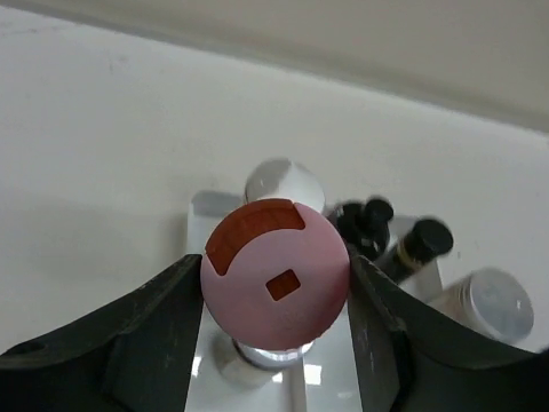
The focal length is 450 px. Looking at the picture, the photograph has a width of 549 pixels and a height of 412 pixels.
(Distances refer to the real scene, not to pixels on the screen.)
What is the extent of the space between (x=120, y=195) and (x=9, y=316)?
0.15 meters

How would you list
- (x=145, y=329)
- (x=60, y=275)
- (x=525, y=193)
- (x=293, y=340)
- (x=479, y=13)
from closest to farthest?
(x=145, y=329) → (x=293, y=340) → (x=60, y=275) → (x=479, y=13) → (x=525, y=193)

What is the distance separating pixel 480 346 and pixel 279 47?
62.6 cm

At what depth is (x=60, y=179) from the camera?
0.44 m

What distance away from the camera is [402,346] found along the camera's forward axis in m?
0.08

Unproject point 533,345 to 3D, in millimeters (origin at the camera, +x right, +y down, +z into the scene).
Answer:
(303, 163, 504)

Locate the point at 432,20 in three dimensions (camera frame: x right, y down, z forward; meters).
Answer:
(0.214, -0.251, 0.597)

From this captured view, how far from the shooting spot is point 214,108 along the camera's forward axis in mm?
550

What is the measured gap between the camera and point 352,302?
13.6 cm

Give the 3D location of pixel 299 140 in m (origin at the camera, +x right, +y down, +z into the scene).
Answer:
(0.031, -0.083, 0.564)

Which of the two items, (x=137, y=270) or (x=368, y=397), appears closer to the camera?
(x=368, y=397)

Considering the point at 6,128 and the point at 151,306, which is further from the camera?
the point at 6,128

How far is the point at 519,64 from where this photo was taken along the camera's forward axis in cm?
66.1

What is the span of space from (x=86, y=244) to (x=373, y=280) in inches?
14.16

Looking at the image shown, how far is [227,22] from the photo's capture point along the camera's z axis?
609 mm

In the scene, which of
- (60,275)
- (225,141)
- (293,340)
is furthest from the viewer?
(225,141)

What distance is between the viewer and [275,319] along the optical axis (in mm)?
134

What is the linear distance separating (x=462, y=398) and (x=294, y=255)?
3.54 inches

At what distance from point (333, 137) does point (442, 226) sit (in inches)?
8.63

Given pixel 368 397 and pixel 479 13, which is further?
pixel 479 13

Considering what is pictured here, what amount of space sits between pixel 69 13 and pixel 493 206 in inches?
24.24

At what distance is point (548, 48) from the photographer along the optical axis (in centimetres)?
63.3

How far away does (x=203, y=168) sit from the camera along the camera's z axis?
497 millimetres
